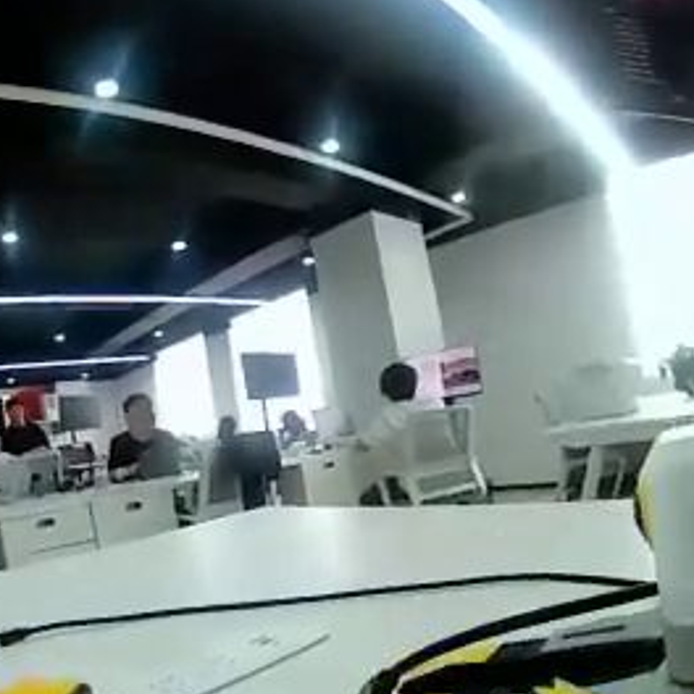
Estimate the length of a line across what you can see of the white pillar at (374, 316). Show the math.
Physical span ≈ 103.3 cm
Edge pixels: (322, 327), (438, 304)
Apparent span = √((438 - 322)² + (327 - 304)²) = 118 px
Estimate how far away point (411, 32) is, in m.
2.40
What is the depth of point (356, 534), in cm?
74.6
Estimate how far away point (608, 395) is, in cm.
218.0
